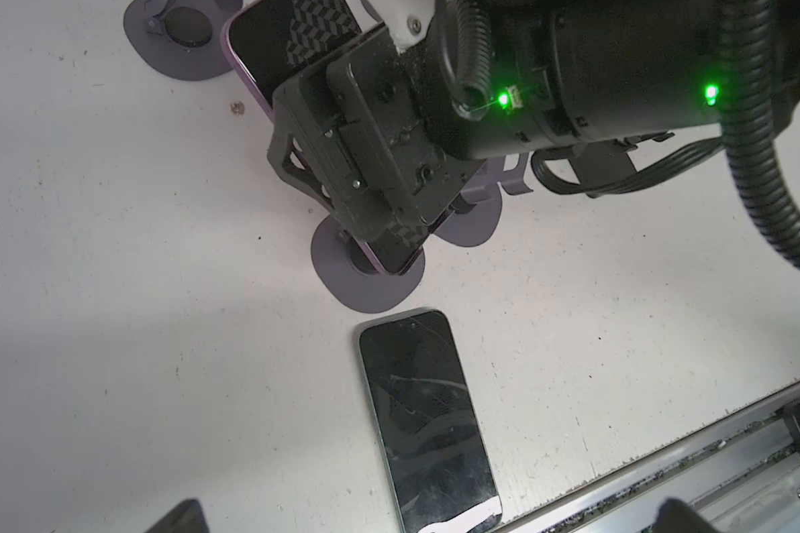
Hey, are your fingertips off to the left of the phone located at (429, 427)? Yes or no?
yes
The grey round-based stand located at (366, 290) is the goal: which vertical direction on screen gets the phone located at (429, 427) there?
up
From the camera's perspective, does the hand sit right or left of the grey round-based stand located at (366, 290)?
right
